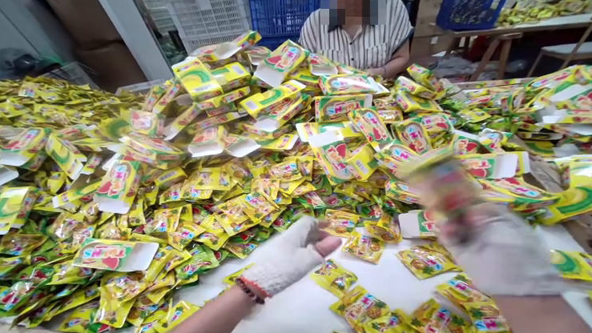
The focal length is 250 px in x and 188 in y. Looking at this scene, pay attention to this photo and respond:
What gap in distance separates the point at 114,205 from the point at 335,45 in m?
1.123

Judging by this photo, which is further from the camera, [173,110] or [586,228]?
[173,110]

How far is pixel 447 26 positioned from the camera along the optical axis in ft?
8.624

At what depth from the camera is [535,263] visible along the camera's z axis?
21.7cm

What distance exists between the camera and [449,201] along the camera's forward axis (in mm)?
267

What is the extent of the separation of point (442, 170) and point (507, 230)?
0.330 feet

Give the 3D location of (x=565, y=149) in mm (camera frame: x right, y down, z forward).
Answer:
(599, -42, 587)

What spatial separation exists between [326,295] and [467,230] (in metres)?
0.212

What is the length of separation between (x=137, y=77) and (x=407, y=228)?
121.43 inches

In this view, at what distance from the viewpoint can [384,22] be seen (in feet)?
3.563

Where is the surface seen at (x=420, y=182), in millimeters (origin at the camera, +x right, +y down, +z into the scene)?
(127, 24, 260)

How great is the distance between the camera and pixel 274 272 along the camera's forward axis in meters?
0.257

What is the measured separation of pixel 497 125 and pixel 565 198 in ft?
1.012

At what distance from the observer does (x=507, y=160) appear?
1.502 ft

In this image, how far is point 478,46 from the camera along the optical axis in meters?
3.471

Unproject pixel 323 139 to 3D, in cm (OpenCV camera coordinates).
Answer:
(4.9, -5.9, 46.9)

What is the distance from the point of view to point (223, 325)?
230 mm

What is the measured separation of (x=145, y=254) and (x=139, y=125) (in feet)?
1.096

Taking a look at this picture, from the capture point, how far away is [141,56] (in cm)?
213.3
